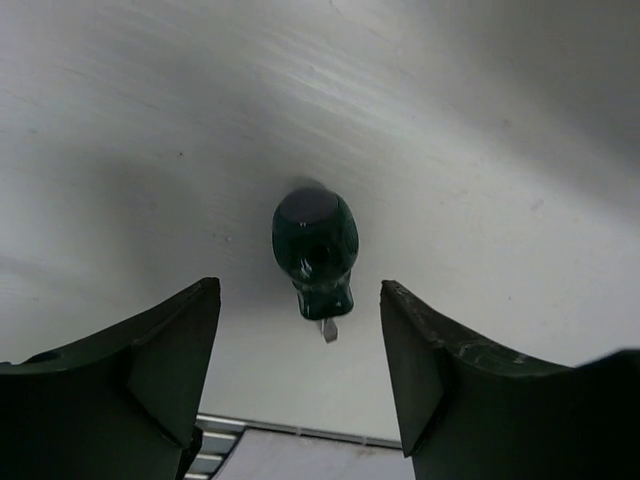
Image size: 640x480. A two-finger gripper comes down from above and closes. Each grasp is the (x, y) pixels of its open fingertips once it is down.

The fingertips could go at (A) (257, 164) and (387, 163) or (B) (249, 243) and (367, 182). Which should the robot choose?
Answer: B

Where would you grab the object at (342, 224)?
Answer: [[247, 251], [374, 239]]

